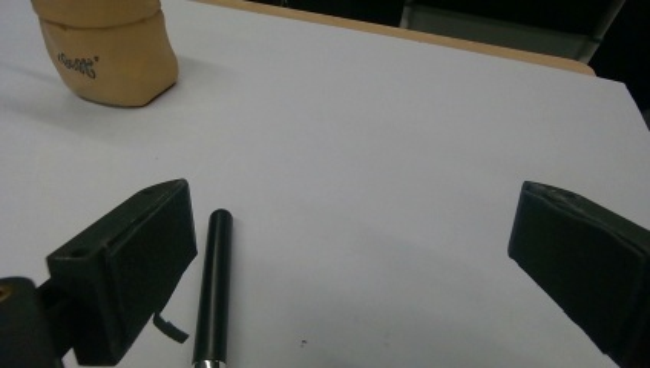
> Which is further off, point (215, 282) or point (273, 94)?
Point (273, 94).
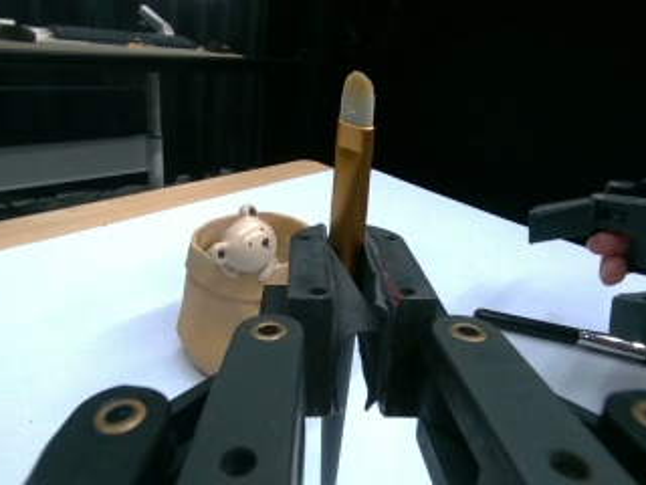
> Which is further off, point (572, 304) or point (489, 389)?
Point (572, 304).
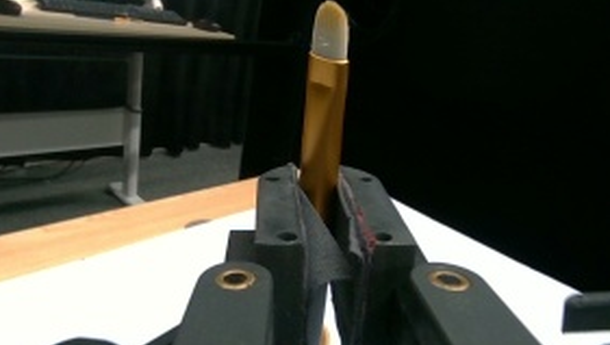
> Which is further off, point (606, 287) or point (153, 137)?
Point (153, 137).
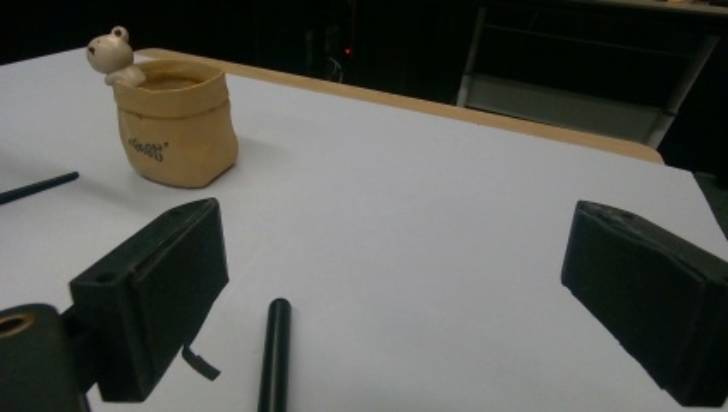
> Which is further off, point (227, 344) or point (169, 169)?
Point (169, 169).
